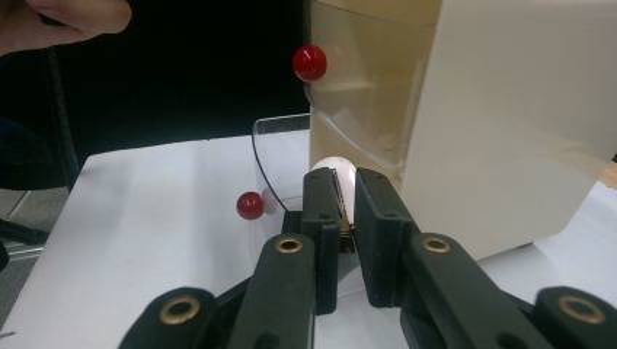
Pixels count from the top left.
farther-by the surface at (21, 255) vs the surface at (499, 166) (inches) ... 36.0
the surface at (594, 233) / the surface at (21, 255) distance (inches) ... 58.2
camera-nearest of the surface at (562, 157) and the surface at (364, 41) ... surface at (364, 41)
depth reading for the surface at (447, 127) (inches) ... 5.1
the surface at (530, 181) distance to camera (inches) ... 6.9
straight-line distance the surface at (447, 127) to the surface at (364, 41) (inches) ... 1.9
